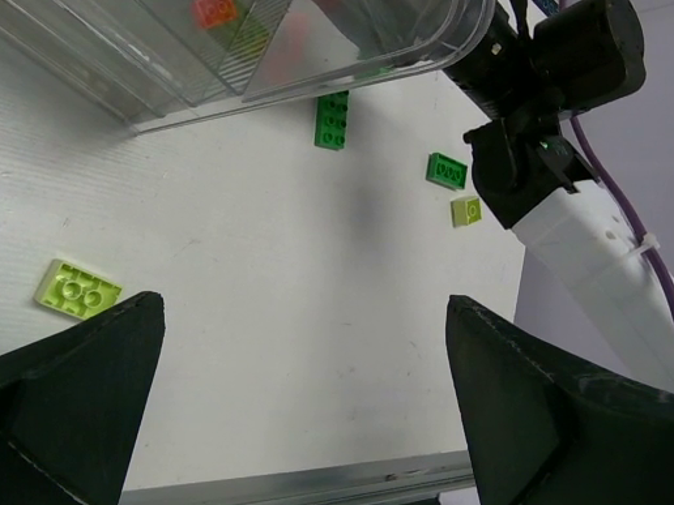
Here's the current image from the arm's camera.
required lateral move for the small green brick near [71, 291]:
Left.
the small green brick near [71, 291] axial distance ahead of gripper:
0.120 metres.
